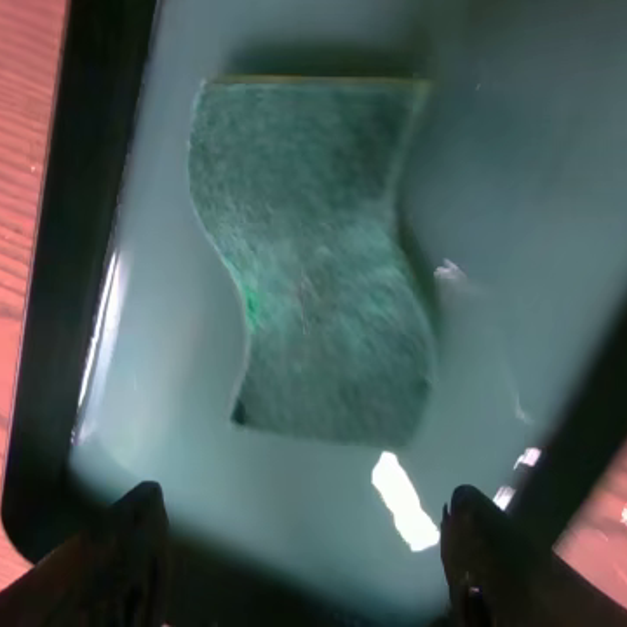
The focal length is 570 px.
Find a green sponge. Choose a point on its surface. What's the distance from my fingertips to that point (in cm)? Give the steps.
Where the fingertips would meet: at (299, 515), depth ≈ 9.5 cm
Green sponge: at (319, 260), depth ≈ 17.3 cm
Forward = object depth - fingertip depth = 17.3 - 9.5 = 7.8 cm
Right of the fingertips ≈ 0.5 cm
Down from the fingertips ≈ -5.0 cm
Distance = √(forward² + right² + down²) = √(7.8² + 0.5² + (-5.0)²) = 9.3 cm
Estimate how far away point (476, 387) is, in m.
0.201
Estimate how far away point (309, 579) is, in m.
0.246
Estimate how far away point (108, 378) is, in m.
0.233
